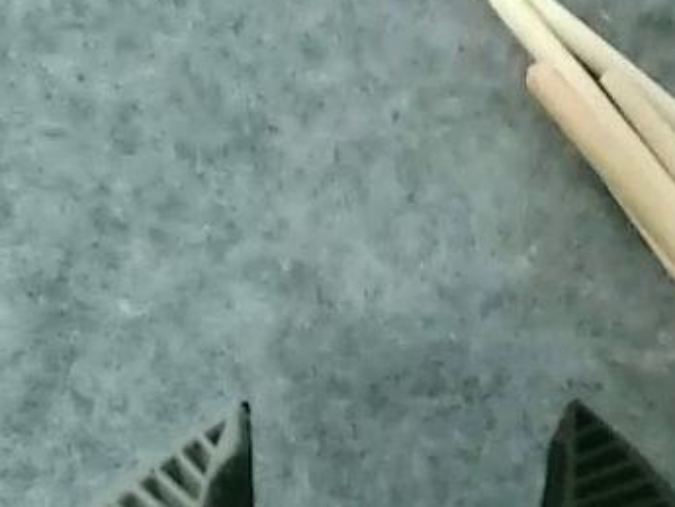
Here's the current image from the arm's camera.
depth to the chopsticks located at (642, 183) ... 5.9 inches
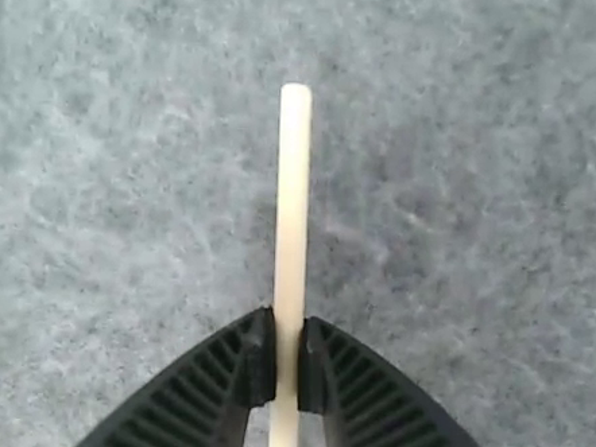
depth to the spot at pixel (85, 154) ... 6.3 inches
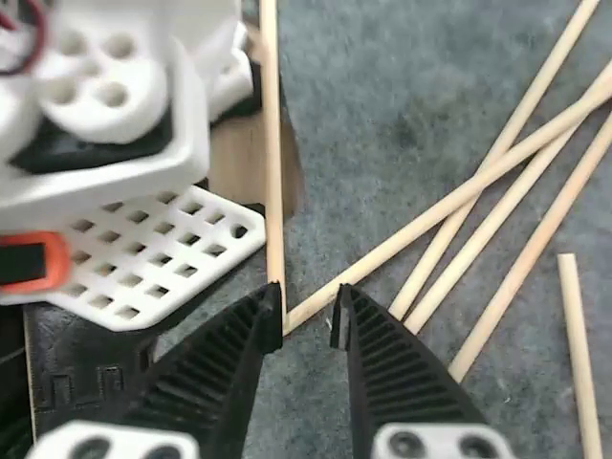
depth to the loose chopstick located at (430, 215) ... 6.7 inches
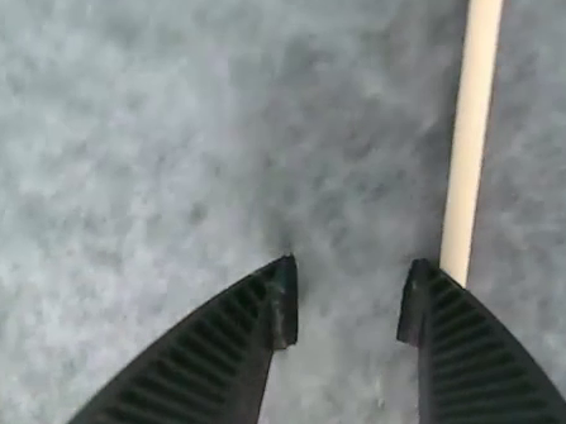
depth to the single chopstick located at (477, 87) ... 4.8 inches
